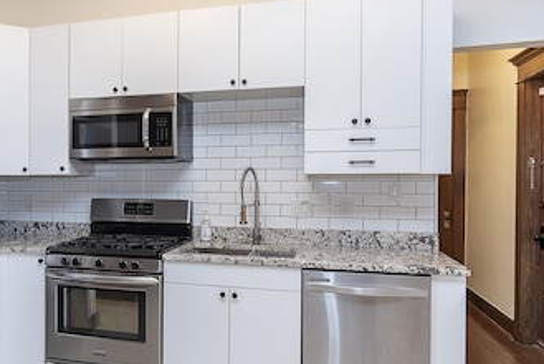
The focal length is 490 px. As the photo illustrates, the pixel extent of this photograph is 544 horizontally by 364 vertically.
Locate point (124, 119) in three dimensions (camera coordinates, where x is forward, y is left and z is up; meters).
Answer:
(3.13, 0.98, 0.41)

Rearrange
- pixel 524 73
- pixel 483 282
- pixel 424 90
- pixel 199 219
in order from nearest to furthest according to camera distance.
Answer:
pixel 424 90 → pixel 199 219 → pixel 524 73 → pixel 483 282

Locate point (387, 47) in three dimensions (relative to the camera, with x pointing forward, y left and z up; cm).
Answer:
(292, -62, 76)

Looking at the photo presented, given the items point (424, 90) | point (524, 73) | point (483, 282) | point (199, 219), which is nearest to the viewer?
point (424, 90)

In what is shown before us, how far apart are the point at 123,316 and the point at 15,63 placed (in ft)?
6.17

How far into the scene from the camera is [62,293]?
295 centimetres

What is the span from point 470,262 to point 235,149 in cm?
359

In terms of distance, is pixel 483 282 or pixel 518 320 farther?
pixel 483 282

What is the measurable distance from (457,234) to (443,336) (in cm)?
345

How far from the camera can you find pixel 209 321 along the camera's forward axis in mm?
2854

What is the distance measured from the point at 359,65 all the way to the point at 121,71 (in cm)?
150

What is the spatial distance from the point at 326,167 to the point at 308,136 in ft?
0.70

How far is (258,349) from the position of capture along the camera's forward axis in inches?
111

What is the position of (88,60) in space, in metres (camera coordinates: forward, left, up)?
(3.16, 1.25, 0.83)

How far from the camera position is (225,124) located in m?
3.46

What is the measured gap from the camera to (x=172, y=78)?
310 cm

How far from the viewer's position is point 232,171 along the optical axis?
346 centimetres

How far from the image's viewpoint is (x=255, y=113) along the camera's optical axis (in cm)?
343

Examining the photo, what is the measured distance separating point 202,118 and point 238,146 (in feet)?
1.10

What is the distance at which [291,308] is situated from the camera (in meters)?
2.78

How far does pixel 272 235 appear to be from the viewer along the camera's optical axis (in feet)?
11.2

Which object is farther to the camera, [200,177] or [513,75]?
[513,75]

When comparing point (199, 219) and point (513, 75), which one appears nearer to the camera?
point (199, 219)
